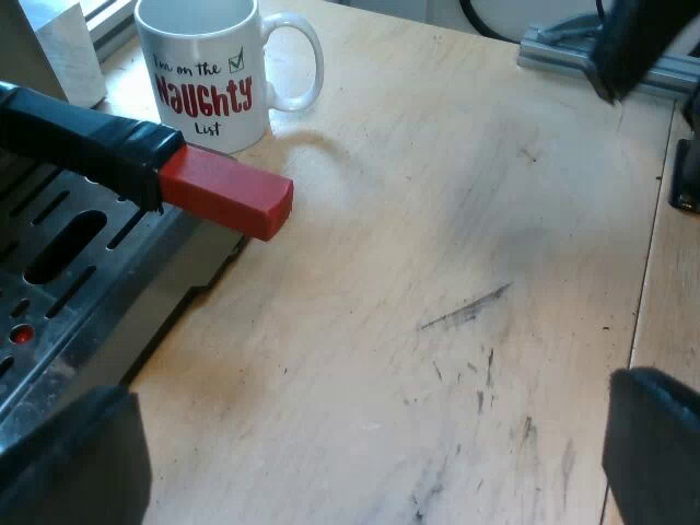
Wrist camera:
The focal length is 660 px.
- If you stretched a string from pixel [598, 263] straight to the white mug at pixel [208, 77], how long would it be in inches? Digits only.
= 11.1
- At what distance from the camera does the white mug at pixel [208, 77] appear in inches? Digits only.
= 17.3
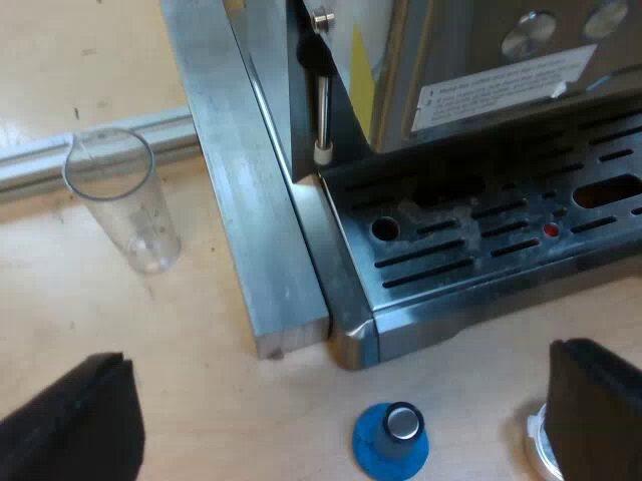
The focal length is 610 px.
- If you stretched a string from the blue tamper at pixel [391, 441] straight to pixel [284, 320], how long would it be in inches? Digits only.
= 4.0
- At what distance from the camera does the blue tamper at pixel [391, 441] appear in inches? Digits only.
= 13.9
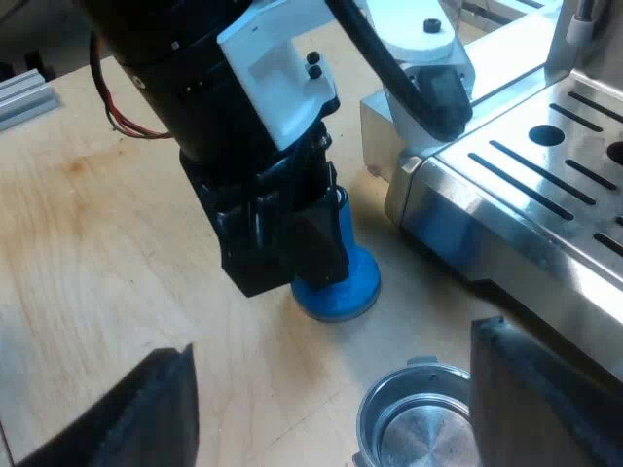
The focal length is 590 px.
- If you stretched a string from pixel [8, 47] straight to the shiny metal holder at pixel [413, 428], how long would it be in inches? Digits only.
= 90.0
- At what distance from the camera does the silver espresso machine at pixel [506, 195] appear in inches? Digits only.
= 11.6
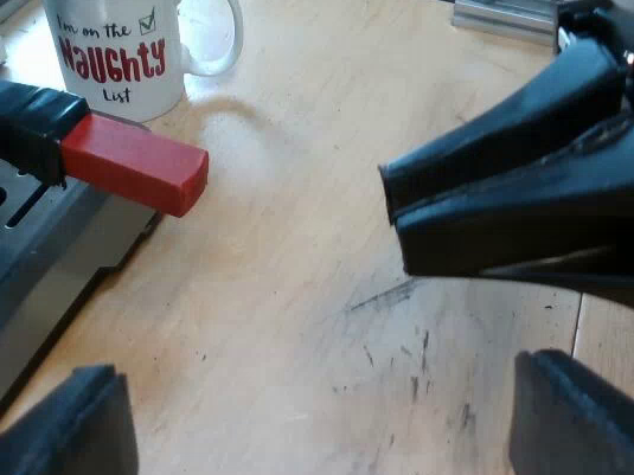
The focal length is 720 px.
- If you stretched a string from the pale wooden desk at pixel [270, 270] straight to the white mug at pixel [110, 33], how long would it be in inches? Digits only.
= 6.9
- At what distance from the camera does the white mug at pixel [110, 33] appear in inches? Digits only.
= 17.1
